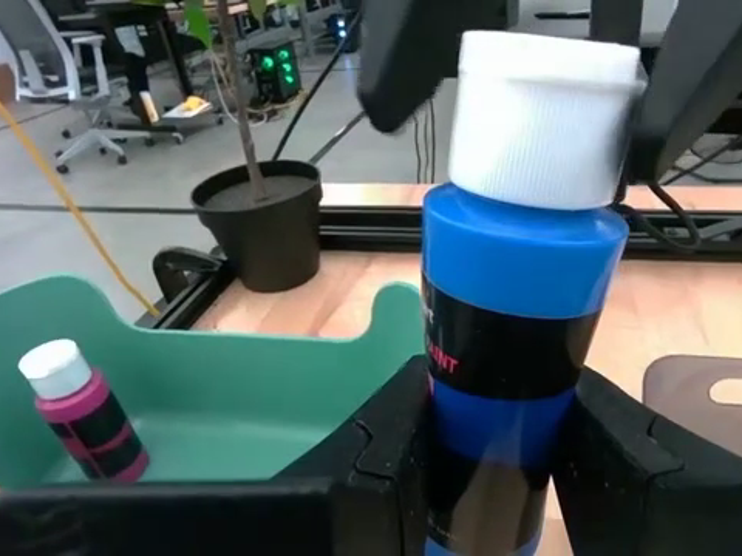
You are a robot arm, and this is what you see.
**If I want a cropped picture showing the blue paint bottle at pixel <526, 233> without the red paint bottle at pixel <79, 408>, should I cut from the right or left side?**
left

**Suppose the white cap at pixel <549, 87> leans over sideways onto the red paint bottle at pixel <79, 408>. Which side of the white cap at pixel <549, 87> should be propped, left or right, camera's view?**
left

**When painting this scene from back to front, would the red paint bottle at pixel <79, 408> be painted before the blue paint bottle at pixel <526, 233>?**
yes

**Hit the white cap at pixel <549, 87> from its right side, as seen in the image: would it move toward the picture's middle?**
yes

